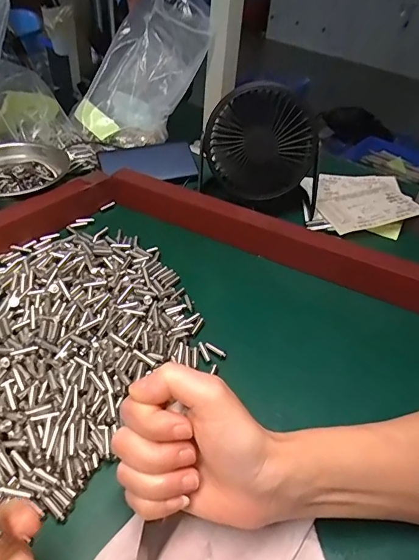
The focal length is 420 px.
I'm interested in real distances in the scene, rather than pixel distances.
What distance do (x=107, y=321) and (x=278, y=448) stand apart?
0.197m

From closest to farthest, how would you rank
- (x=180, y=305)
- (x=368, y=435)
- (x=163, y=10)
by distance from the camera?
(x=368, y=435) < (x=180, y=305) < (x=163, y=10)

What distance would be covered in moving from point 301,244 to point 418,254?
17.0 centimetres

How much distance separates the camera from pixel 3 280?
409 mm

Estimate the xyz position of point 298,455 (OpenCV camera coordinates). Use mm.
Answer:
(48, 94, 228)

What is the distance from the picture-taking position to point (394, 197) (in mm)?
532

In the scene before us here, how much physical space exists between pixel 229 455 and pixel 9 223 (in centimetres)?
36.1

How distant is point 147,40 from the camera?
0.577m

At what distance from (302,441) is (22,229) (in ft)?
1.213

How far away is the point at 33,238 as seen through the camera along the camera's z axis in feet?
1.526

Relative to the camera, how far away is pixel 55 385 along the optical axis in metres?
0.316

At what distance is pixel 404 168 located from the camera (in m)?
1.538

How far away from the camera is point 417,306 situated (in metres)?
0.404

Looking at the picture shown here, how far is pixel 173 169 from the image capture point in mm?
598

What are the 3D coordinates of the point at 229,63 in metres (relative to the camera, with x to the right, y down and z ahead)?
(0.026, -0.280, 0.548)

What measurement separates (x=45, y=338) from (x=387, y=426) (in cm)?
26.5

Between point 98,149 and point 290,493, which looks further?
point 98,149

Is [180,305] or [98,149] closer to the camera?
[180,305]

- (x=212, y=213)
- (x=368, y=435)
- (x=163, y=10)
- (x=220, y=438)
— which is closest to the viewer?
(x=220, y=438)

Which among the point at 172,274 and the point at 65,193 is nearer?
the point at 172,274

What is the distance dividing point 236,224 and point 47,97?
0.326m

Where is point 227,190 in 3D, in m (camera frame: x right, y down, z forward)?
(0.022, -0.109, 0.516)

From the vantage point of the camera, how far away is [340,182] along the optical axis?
0.581 metres
